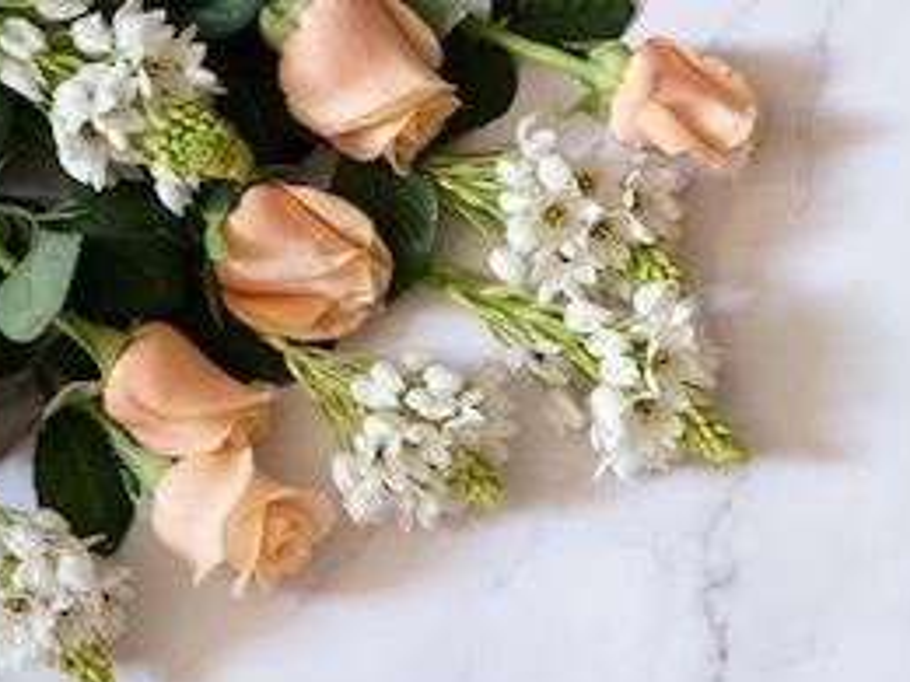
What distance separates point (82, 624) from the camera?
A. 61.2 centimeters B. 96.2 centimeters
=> B
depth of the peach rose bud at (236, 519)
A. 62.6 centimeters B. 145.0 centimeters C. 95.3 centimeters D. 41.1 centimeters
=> C
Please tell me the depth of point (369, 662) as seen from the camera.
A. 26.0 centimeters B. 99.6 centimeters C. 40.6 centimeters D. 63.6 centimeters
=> B
